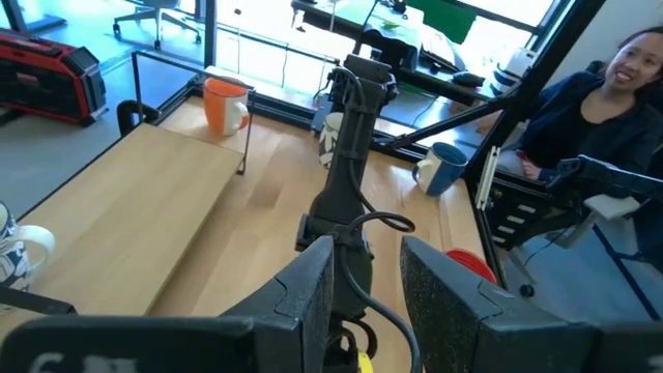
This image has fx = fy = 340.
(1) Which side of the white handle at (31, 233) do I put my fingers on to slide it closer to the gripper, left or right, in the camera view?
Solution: left
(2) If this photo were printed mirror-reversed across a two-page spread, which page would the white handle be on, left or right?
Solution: right
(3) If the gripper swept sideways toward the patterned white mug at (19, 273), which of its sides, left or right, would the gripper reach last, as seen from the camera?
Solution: left
